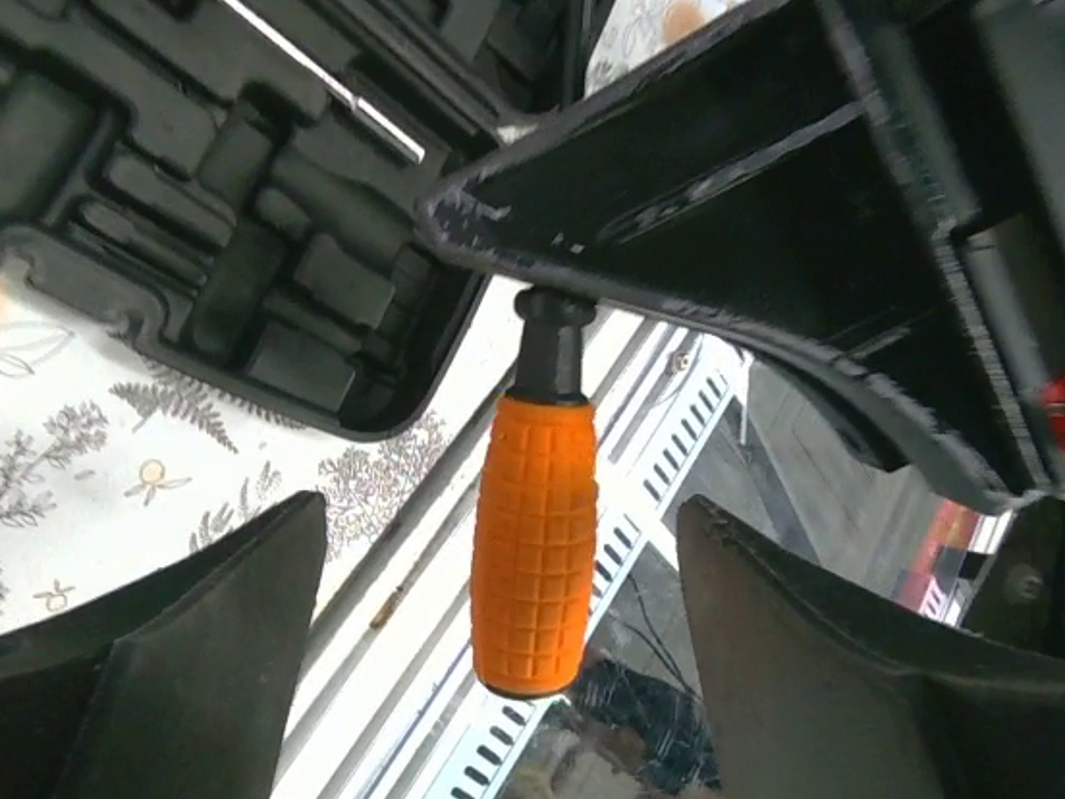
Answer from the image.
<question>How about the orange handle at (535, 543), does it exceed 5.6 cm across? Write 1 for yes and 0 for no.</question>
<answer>0</answer>
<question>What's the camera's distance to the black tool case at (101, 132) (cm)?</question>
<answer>23.5 cm</answer>
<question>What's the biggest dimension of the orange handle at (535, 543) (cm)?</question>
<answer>6.1 cm</answer>
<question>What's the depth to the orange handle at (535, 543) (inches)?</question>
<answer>5.9 in</answer>
